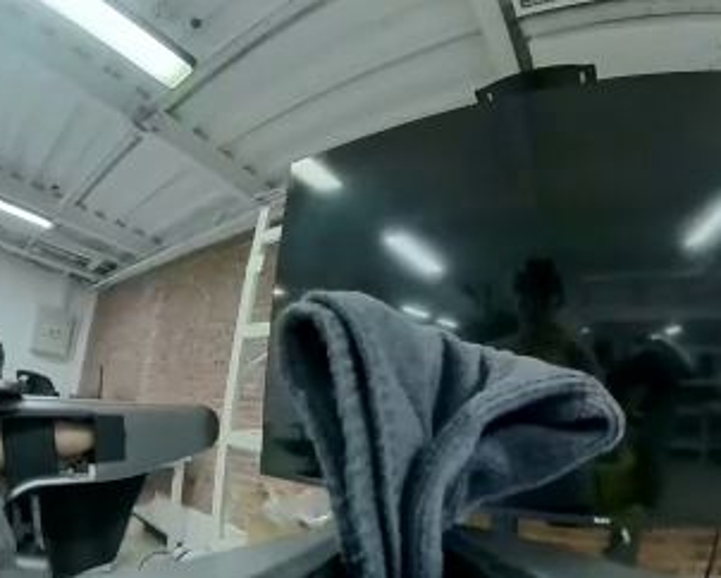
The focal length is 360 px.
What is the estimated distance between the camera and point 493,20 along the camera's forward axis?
1.29 m

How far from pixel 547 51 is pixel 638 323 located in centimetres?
138.0

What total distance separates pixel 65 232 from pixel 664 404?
505.6 centimetres

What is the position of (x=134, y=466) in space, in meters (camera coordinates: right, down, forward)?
(-0.108, 0.079, 0.144)

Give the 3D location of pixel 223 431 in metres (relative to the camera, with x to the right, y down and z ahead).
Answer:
(-0.533, 0.524, 1.271)

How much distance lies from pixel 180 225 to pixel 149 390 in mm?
1709

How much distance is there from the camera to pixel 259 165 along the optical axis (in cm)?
273.2

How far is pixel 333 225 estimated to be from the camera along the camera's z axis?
2.374 feet

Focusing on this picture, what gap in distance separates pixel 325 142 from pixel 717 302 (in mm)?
2400

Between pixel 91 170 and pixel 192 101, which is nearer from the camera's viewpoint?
pixel 192 101

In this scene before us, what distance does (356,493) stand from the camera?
0.245 feet

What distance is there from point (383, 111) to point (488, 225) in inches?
72.02

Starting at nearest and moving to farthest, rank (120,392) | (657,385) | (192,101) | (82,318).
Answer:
(657,385) → (192,101) → (120,392) → (82,318)

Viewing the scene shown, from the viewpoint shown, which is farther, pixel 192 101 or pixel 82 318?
pixel 82 318

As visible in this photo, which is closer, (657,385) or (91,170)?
(657,385)

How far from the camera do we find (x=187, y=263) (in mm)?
3308

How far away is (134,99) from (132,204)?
1.62m

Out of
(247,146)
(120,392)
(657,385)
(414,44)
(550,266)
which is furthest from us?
(120,392)

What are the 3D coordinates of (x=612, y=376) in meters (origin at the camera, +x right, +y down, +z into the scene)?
(0.325, 0.103, 0.393)

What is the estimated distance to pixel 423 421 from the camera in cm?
8.9

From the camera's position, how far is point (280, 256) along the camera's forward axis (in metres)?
0.78

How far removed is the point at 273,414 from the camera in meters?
0.67

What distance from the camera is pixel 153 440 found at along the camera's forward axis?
15.4cm
